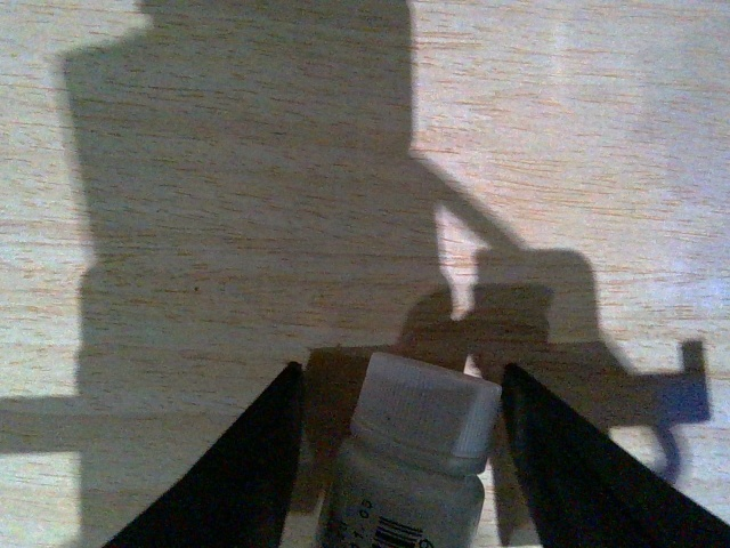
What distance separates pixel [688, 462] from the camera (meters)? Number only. 0.106
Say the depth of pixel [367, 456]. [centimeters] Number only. 8.5
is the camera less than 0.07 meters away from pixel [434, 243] no
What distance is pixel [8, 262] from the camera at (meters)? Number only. 0.101
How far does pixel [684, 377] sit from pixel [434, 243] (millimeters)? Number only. 68
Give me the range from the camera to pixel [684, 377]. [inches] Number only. 4.2
